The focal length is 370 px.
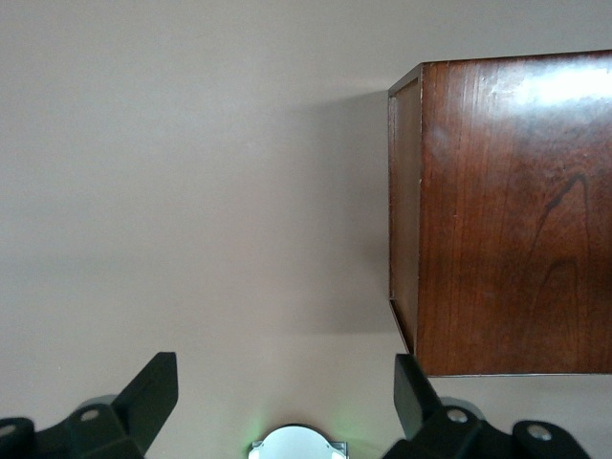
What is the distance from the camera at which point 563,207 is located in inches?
14.75

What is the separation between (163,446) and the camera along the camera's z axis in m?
0.737

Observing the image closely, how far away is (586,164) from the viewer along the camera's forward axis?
1.193 feet

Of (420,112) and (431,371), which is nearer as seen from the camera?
(420,112)

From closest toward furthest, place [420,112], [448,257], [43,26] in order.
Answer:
1. [420,112]
2. [448,257]
3. [43,26]

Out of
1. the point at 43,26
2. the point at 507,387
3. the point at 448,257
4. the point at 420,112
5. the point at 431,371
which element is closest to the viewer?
the point at 420,112

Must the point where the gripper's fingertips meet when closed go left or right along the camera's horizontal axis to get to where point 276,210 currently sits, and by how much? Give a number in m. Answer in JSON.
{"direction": "left", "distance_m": 0.042}

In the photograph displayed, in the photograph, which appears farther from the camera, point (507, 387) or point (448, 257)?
point (507, 387)

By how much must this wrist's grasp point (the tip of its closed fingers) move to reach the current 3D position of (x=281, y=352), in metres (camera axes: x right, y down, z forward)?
(-0.039, 0.153, 0.508)

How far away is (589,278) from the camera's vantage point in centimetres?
39.1

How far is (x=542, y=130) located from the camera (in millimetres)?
358

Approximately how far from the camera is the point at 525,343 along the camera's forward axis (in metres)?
0.413

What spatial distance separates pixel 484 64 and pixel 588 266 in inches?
9.34

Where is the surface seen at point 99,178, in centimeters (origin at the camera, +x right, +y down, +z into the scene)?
(-34.8, -9.2, 61.2)

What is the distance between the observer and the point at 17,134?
601 millimetres

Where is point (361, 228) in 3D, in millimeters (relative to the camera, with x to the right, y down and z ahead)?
(86, -9, 608)

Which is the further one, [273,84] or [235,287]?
[235,287]

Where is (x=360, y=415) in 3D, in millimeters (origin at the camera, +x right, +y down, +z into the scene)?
(98, 344, 698)

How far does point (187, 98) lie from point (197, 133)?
2.15 inches

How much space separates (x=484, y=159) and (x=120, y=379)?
726mm

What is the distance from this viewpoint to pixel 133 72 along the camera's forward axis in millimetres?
569

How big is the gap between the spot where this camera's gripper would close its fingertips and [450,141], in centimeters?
29.4

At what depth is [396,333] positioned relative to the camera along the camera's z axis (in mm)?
651

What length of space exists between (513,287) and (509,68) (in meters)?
0.222

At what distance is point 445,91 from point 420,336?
10.28 inches

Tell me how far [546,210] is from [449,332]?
164mm

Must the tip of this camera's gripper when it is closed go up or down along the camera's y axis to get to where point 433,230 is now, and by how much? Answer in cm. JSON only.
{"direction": "up", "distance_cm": 6.5}
